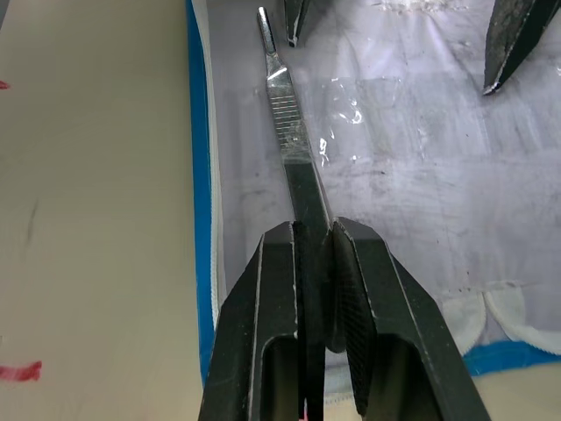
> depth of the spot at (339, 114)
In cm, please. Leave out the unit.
13.0
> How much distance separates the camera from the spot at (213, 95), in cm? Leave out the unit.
13.2
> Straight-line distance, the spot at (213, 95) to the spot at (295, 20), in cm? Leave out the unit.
4.3
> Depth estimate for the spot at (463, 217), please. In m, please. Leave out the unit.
0.123
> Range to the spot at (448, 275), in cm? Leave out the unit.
11.7
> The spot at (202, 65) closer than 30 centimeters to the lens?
Yes
